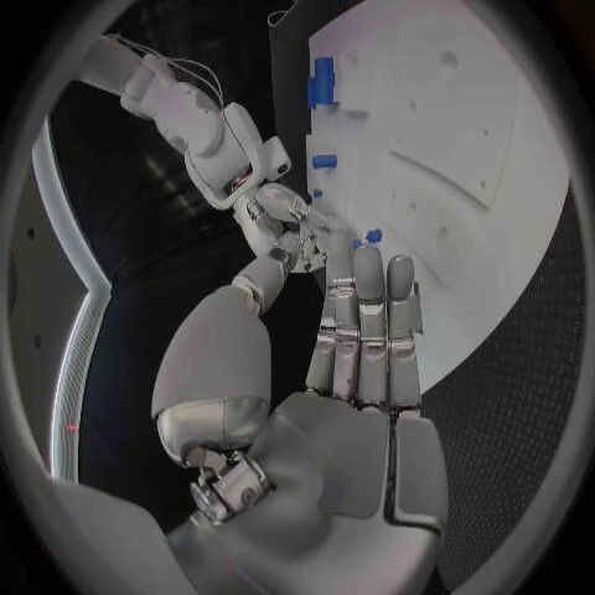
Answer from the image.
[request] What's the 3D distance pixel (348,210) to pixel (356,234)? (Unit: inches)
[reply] 1.3 inches
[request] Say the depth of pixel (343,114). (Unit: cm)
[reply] 17.8 centimeters
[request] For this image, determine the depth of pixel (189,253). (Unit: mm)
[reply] 1207 millimeters
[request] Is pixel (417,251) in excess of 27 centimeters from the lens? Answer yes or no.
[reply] No
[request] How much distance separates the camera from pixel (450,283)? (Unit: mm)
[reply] 111 millimeters
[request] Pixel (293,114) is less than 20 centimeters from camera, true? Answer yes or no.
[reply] No
